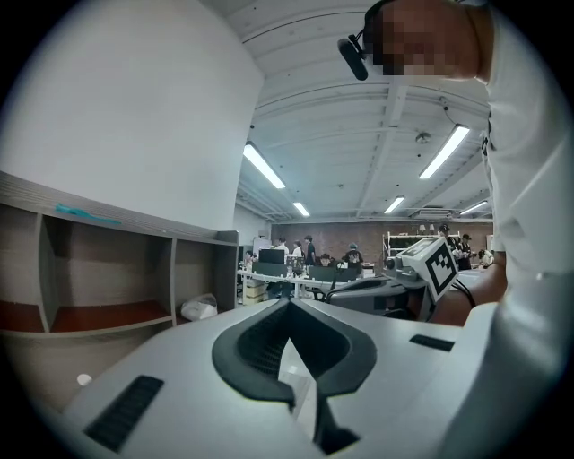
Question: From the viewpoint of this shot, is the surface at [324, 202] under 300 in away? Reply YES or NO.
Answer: YES

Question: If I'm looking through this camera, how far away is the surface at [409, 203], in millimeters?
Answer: 3402 mm

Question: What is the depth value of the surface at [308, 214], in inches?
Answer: 169 in

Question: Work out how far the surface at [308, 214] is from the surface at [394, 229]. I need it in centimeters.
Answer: 301 cm

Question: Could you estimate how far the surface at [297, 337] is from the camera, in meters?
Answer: 0.09 m

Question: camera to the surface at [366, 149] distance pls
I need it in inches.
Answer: 72 in

